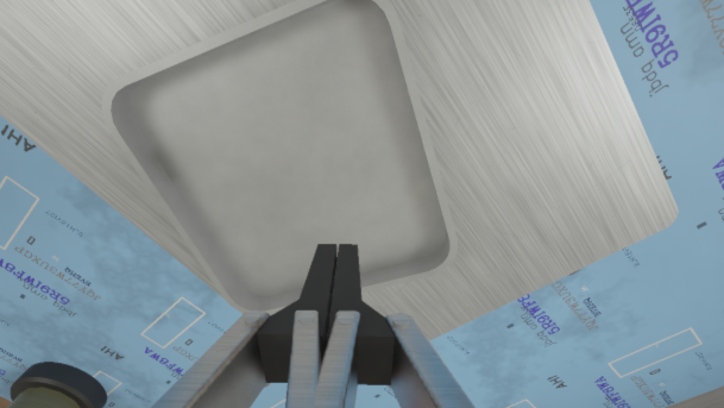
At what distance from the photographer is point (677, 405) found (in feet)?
1.345

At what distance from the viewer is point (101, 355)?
13.96 inches

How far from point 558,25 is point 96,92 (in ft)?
0.977

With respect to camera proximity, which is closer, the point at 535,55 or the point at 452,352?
the point at 535,55

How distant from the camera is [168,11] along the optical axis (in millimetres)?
203

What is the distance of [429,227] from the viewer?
26.3 cm

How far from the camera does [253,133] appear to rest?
0.233 meters

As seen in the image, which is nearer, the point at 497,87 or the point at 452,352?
the point at 497,87

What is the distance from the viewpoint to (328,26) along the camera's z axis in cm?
20.2

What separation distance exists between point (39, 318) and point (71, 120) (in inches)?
8.97

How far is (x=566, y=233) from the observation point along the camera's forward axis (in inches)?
10.42

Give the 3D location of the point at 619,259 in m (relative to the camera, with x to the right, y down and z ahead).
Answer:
(0.208, 0.045, 0.275)

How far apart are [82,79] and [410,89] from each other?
8.55 inches

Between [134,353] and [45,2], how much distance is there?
0.319 m

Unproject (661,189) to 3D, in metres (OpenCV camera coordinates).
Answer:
(0.215, -0.010, 0.245)

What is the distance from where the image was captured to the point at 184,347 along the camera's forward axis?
13.56 inches

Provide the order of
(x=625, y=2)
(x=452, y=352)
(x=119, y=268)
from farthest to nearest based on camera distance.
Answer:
(x=452, y=352), (x=119, y=268), (x=625, y=2)

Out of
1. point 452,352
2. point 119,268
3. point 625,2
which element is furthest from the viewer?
point 452,352

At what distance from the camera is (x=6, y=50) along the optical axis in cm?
21.7

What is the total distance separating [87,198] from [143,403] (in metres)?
0.271

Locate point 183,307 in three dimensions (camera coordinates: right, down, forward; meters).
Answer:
(-0.169, 0.098, 0.318)

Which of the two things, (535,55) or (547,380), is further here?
(547,380)

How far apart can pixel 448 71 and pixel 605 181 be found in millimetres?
140
